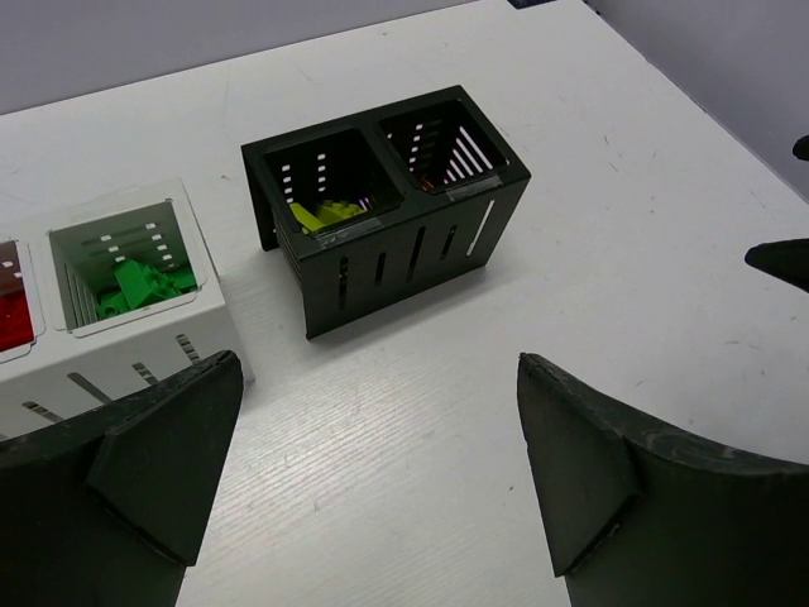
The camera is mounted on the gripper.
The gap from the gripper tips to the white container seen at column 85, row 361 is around 217mm.
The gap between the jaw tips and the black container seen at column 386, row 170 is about 239mm.
